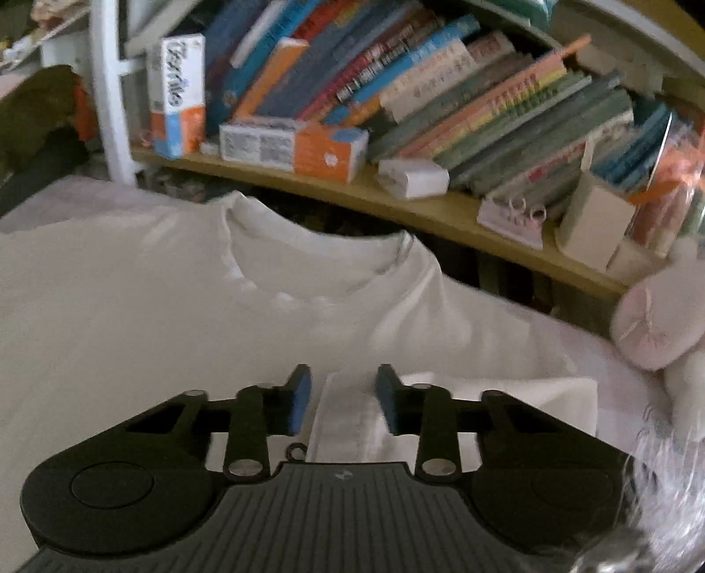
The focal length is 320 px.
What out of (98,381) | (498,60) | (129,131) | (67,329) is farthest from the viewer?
(129,131)

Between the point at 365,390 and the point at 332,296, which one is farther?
the point at 332,296

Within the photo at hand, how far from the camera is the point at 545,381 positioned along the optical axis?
0.17 metres

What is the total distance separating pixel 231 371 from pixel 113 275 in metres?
0.15

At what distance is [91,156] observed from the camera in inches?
17.58

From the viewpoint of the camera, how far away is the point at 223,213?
0.865 ft

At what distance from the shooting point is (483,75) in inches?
9.11

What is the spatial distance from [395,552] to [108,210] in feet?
1.37

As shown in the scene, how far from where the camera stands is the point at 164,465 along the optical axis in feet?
0.17

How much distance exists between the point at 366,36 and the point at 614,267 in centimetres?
31.1

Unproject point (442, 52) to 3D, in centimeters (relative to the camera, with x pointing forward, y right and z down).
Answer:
(22.4, 9.0, -21.4)

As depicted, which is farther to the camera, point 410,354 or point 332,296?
point 332,296

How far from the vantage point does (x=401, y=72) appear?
0.816 feet

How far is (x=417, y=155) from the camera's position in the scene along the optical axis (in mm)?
296

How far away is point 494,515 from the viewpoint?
4.0 centimetres

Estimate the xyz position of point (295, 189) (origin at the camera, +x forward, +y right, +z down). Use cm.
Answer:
(29.6, -4.2, -9.7)

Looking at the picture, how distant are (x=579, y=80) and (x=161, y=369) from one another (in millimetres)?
397

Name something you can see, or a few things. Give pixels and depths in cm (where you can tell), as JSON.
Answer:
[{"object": "wooden bookshelf", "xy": [397, 207], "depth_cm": 26.9}, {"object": "pink plush toy", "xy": [652, 331]}]
